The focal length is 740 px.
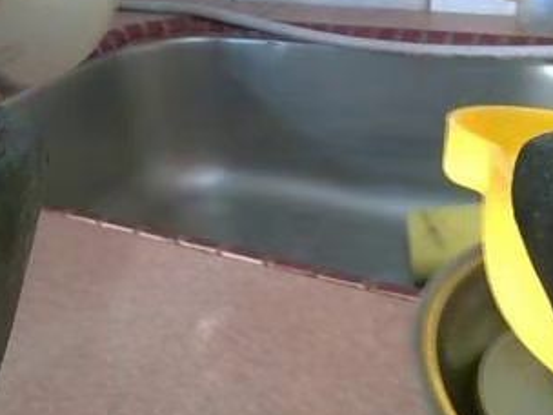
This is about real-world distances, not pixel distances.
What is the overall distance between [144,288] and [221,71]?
38.7 centimetres

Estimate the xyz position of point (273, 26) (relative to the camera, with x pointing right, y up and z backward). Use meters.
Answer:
(-0.002, 0.150, -0.597)

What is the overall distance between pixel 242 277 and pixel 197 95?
38.6 cm

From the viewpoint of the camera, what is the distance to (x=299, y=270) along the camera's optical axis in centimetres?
27.5

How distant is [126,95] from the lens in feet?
2.001

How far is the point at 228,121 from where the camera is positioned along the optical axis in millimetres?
643

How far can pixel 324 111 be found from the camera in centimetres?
60.6

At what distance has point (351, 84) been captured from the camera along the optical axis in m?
0.583

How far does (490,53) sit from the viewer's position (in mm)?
519

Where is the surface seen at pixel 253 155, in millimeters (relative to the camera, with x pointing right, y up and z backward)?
(-21, 47, -651)

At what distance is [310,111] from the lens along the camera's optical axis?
0.611 meters

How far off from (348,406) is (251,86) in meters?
0.440

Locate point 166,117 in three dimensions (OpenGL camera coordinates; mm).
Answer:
(-97, 79, -636)

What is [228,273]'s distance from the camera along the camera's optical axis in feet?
0.903

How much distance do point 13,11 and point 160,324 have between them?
0.368ft

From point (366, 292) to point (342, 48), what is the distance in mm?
346

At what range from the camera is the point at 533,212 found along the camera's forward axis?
9.9 centimetres
